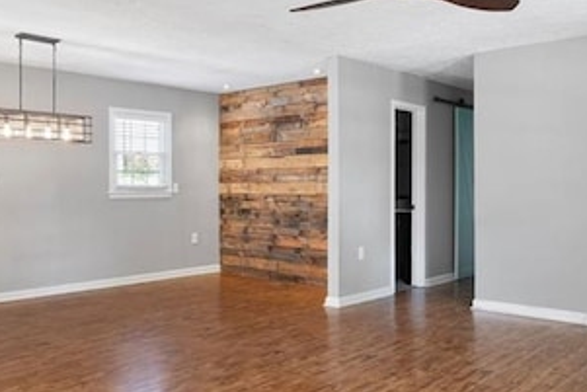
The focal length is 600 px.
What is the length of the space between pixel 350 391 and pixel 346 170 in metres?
2.89

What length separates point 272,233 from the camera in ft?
25.5

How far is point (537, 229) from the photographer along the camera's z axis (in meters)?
5.86

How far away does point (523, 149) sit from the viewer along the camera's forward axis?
592 cm

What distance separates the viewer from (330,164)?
6.14 metres

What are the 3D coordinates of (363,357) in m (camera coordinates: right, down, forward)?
(0.47, 1.14, 4.36)

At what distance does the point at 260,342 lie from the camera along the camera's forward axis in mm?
4707

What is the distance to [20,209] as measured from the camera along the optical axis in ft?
20.2

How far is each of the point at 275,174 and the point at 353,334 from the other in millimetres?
3094

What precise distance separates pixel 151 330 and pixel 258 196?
3.25m

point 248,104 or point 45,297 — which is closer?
point 45,297

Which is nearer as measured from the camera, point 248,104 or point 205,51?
point 205,51

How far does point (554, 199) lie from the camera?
5772 millimetres

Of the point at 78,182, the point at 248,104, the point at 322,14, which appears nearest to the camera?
the point at 322,14

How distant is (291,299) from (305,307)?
1.41 ft

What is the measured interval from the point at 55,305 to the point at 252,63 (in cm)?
323

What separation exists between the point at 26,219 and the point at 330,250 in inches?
129

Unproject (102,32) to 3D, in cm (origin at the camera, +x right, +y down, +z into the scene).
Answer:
(-161, -137, 484)

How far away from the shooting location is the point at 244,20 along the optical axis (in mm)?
4634

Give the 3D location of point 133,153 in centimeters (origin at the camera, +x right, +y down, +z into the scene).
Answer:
(-203, -54, 735)

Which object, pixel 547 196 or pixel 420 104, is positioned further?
pixel 420 104

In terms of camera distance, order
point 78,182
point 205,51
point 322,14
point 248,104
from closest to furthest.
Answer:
point 322,14 < point 205,51 < point 78,182 < point 248,104

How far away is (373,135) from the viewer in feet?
21.5
